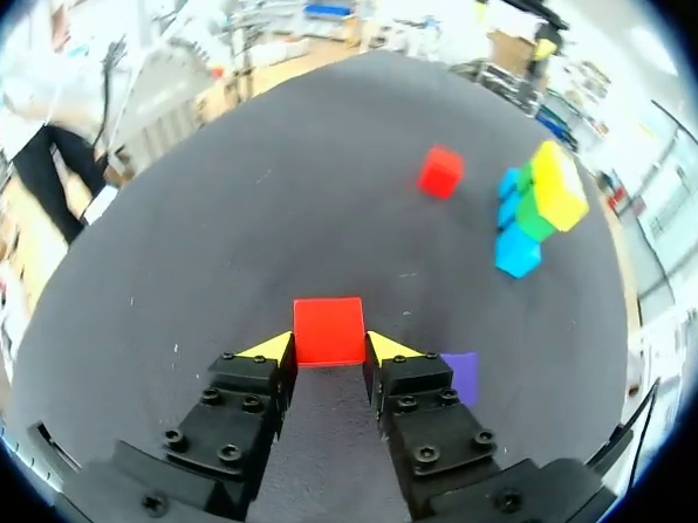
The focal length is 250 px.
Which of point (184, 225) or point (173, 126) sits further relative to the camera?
point (173, 126)

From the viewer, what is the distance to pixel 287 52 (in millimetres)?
2213

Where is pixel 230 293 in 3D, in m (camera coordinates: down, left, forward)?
(0.020, 0.073, 0.140)

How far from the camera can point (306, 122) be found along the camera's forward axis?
23.7cm

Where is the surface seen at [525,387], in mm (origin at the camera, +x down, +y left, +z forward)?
(98, -133, 133)

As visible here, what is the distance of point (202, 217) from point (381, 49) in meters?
0.659

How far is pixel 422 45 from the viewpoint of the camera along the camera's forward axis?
2.162 metres

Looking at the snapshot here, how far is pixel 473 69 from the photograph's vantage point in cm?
266.7

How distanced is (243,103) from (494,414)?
40.6 centimetres

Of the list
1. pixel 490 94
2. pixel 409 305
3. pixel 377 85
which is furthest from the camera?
pixel 490 94

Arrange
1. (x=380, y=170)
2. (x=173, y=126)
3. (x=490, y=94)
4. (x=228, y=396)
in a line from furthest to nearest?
(x=490, y=94) → (x=173, y=126) → (x=380, y=170) → (x=228, y=396)

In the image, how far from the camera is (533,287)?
0.178 metres

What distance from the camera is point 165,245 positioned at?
145 millimetres

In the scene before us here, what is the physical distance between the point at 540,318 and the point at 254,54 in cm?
319.9

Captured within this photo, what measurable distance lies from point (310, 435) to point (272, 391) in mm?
70

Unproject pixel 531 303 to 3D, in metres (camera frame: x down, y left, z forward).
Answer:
(0.039, -0.157, 0.170)

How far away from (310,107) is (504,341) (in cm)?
31.3

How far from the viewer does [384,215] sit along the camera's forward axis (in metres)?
0.187

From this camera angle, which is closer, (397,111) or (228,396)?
(228,396)

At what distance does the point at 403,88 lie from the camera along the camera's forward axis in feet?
1.105

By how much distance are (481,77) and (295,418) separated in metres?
4.143

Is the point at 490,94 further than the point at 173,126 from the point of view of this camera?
Yes

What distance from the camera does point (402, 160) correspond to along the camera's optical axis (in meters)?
0.226
